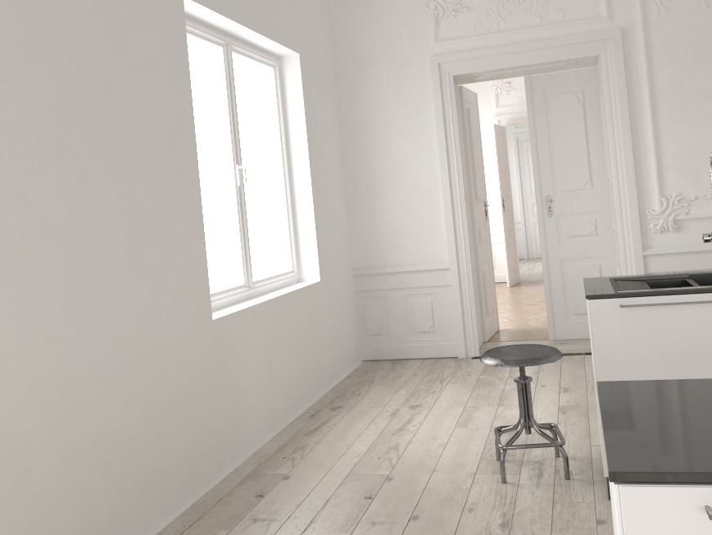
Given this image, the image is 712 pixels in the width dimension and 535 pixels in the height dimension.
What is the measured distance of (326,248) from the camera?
5841 mm

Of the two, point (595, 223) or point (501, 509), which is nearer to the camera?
point (501, 509)

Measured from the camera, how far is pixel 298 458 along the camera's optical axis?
416cm

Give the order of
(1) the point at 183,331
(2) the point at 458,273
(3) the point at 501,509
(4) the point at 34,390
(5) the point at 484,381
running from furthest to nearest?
(2) the point at 458,273, (5) the point at 484,381, (1) the point at 183,331, (3) the point at 501,509, (4) the point at 34,390

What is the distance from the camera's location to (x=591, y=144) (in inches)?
250

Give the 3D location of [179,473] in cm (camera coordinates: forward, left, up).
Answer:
(361, 85, -98)

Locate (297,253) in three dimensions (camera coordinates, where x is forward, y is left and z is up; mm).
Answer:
(5684, 454, 115)

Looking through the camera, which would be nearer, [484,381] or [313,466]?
[313,466]

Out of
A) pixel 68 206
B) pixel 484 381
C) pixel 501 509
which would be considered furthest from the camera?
pixel 484 381

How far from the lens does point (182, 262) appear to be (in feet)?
12.2

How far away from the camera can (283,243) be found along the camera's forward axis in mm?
5610

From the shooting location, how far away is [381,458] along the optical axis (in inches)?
158

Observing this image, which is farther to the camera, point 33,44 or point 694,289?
point 694,289

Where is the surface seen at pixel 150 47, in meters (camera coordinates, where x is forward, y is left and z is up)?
(3.52, 1.02, 1.09)

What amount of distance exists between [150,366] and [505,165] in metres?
8.35

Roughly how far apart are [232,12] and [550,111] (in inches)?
127

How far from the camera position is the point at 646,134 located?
18.6 ft

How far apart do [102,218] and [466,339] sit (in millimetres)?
3834

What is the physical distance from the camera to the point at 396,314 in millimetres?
6426

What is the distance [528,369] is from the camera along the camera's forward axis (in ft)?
18.5

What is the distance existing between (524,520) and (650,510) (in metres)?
2.04

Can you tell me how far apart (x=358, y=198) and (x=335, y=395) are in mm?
1847

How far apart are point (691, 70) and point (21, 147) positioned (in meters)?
4.94
